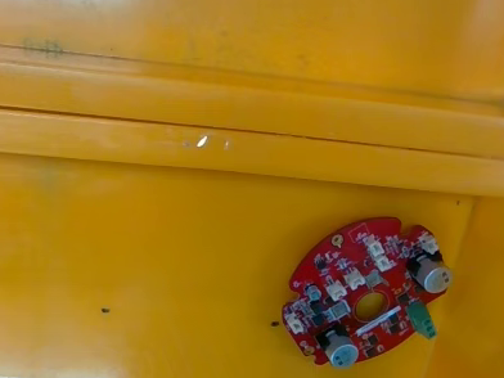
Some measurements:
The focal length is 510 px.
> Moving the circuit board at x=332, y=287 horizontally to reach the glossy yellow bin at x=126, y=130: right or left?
left
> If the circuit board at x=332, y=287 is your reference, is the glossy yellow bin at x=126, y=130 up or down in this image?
up
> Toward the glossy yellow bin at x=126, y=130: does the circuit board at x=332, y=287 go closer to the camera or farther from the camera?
closer
